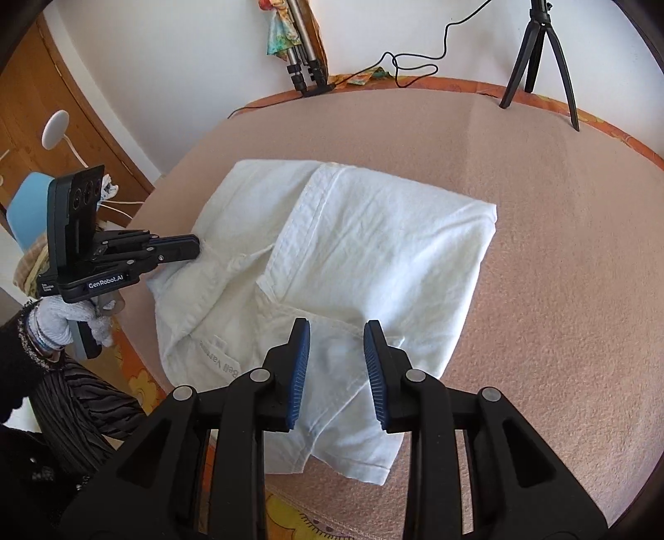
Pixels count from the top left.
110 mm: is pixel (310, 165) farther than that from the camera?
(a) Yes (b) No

(a)

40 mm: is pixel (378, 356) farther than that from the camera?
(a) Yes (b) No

(a)

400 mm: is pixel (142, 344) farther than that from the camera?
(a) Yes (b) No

(b)

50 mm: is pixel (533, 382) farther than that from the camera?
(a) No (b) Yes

(b)

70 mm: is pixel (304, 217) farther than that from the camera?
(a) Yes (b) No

(a)

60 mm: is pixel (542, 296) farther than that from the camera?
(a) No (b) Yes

(b)

